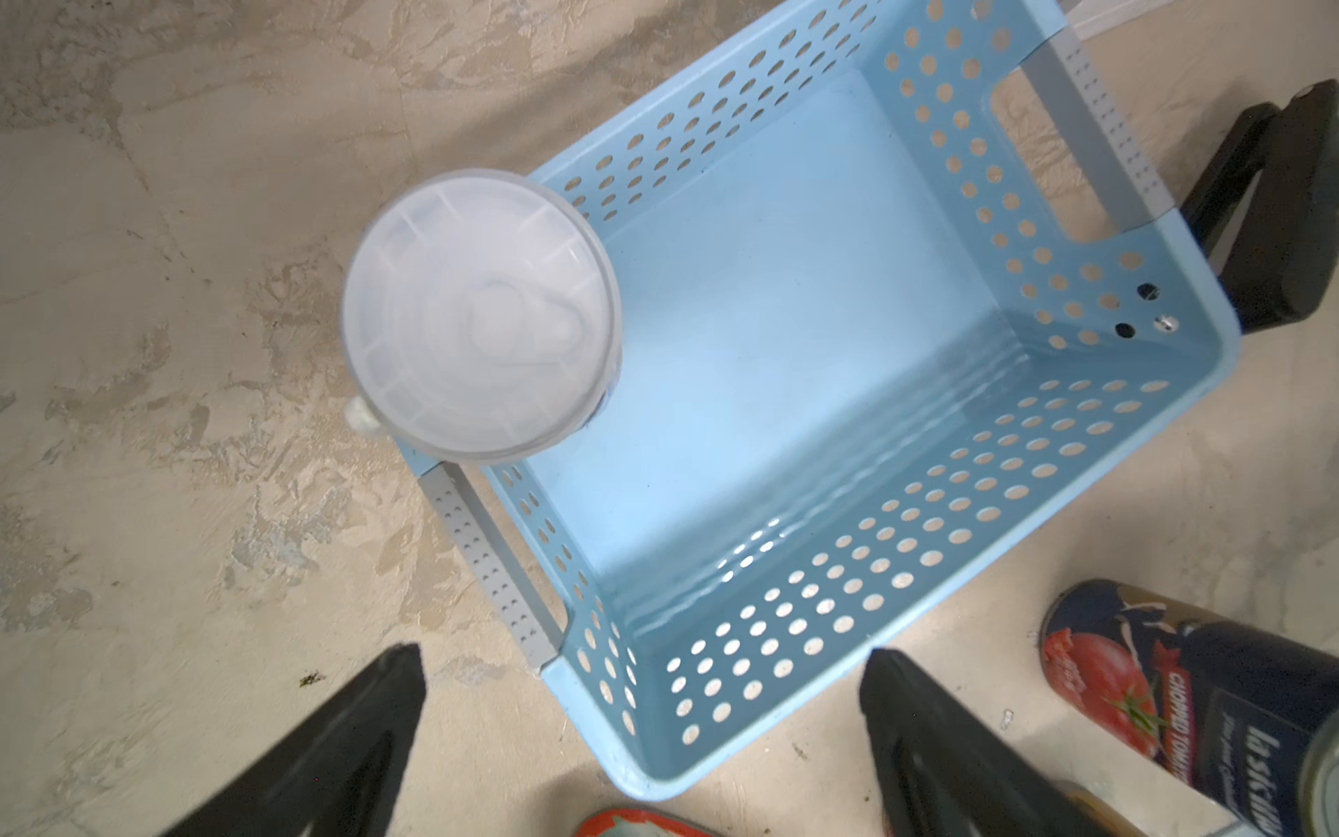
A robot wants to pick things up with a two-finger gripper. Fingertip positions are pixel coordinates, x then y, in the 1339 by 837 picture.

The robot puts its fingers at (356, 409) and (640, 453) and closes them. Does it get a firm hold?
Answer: Yes

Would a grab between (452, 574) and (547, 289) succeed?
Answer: No

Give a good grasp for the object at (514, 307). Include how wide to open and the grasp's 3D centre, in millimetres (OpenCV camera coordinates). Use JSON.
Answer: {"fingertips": [[434, 472], [588, 198]], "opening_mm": 89, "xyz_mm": [-41, -20, 140]}

